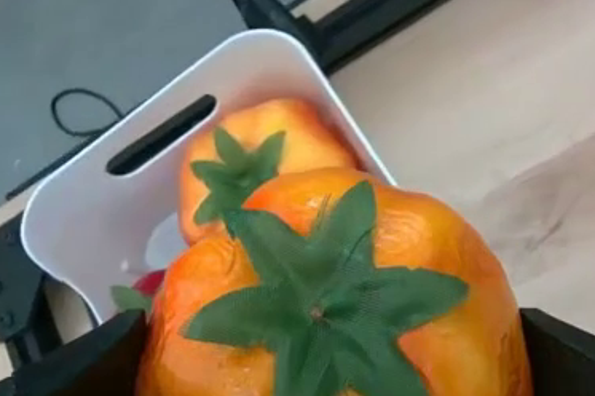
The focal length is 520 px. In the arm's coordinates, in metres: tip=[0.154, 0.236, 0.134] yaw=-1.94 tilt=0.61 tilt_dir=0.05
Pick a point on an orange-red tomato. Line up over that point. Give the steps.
Orange-red tomato: pixel (326, 339)
Going straight down, the gripper lands at: (331, 338)
Gap right in the image: about 0.005 m
Gap up in the image: about -0.001 m
Image right, in the arm's axes = (cos(yaw), sin(yaw)) = (cos(-1.94), sin(-1.94)) = (-0.361, -0.933)
Image up, in the arm's axes = (-sin(yaw), cos(yaw)) = (0.933, -0.361)
Move = gap right * image right + gap up * image up = 0.005 * (-0.361, -0.933) + (-0.001) * (0.933, -0.361) = (-0.003, -0.004) m
Target = tip + move = (0.154, 0.236) + (-0.003, -0.004) = (0.151, 0.232) m
Distance to move = sqrt((-0.003)^2 + (-0.004)^2) = 0.005 m
Lined up before moving (within 0.02 m)? 0.005 < 0.02, so yes
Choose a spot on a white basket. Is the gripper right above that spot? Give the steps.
White basket: pixel (114, 171)
Going straight down, the gripper lands at: (331, 338)
Gap right in the image: about -0.109 m
Gap up in the image: about 0.075 m
Image right, in the arm's axes = (cos(yaw), sin(yaw)) = (cos(-1.94), sin(-1.94)) = (-0.361, -0.933)
Image up, in the arm's axes = (-sin(yaw), cos(yaw)) = (0.933, -0.361)
Move = gap right * image right + gap up * image up = -0.109 * (-0.361, -0.933) + 0.075 * (0.933, -0.361) = (0.109, 0.075) m
Target = tip + move = (0.154, 0.236) + (0.109, 0.075) = (0.263, 0.311) m
Distance to move = sqrt(0.109^2 + 0.075^2) = 0.132 m
Lined up (within 0.02 m)? 0.132 >= 0.02, so no
